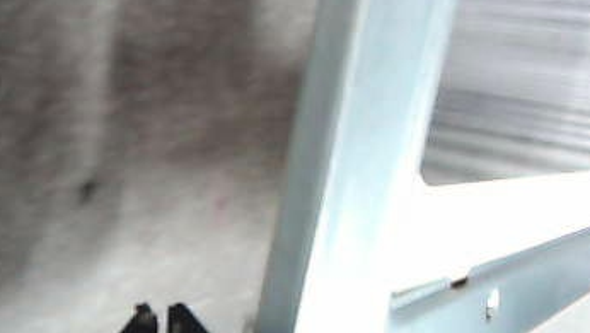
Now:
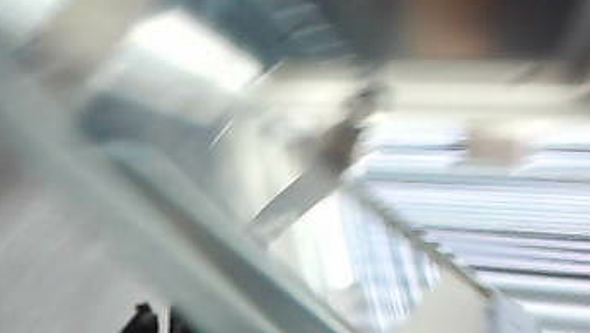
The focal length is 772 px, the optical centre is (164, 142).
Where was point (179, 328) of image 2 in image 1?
on the gripper
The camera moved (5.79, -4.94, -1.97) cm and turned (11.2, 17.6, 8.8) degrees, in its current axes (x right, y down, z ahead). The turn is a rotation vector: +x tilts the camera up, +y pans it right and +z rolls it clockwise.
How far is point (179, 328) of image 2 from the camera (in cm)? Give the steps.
In image 1: it moves with the camera, so can't triangulate
Depth ≈ 10.4 cm
